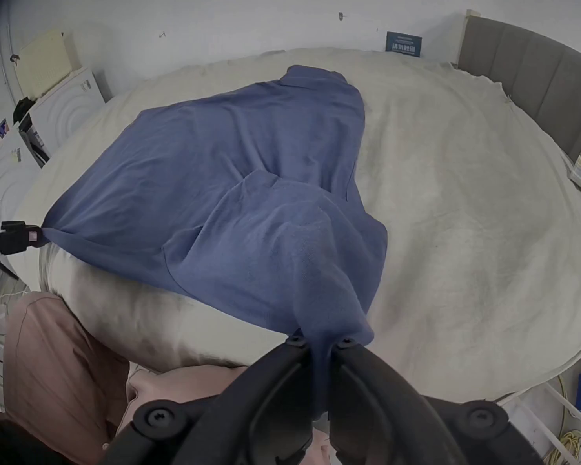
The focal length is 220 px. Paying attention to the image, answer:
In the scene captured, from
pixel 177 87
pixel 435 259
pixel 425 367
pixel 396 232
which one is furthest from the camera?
pixel 177 87

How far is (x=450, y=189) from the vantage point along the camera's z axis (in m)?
0.233

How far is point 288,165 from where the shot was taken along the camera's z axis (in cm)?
28.5

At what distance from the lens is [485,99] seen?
362mm

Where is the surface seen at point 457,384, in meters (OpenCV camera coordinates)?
(0.141, 0.137, 0.128)

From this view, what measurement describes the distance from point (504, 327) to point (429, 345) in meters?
0.091

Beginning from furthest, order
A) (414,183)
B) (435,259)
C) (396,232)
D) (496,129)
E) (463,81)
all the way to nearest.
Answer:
(463,81)
(496,129)
(414,183)
(396,232)
(435,259)

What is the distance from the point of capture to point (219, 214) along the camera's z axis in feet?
0.753

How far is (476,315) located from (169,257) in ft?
1.065

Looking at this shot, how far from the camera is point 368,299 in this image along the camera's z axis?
0.600 ft

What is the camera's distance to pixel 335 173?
0.876 ft

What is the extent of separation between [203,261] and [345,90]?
0.401 meters

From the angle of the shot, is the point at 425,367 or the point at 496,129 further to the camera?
the point at 496,129

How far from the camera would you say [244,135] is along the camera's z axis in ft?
1.104

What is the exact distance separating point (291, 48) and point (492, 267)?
1185 millimetres

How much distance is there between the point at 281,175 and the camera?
0.277 metres

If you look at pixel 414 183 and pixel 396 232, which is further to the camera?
pixel 414 183

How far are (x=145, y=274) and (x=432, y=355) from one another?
1.019 ft

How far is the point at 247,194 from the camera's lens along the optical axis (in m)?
0.243

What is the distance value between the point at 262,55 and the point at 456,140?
3.003 feet

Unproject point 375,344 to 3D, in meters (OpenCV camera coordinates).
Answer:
(0.070, 0.096, 0.165)

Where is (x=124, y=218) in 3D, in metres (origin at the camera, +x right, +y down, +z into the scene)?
(-0.248, -0.019, 0.274)

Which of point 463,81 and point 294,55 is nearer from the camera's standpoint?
point 463,81
